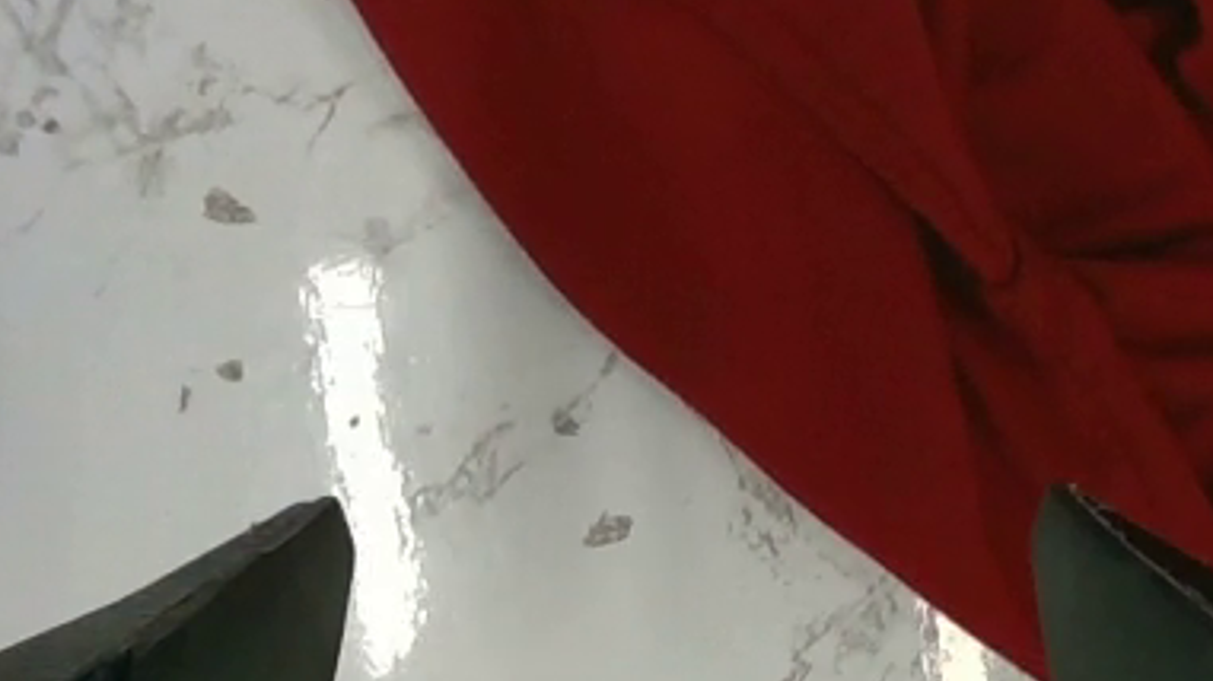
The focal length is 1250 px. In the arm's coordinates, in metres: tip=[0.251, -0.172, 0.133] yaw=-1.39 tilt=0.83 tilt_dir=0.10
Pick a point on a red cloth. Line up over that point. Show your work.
Red cloth: at (1144, 90)
Going straight down, the gripper lands at: (643, 430)
Offset right in the image: about 0.101 m
Offset up in the image: about 0.070 m
Image right, in the arm's axes = (cos(yaw), sin(yaw)) = (cos(-1.39), sin(-1.39)) = (0.180, -0.984)
Image up, in the arm's axes = (-sin(yaw), cos(yaw)) = (0.984, 0.180)
Move = offset right * image right + offset up * image up = 0.101 * (0.180, -0.984) + 0.070 * (0.984, 0.180) = (0.087, -0.087) m
New position = tip + move = (0.251, -0.172) + (0.087, -0.087) = (0.338, -0.259) m
Length of the move = sqrt(0.087^2 + (-0.087)^2) = 0.123 m
Lined up before moving (within 0.02 m)? 0.123 >= 0.02, so no
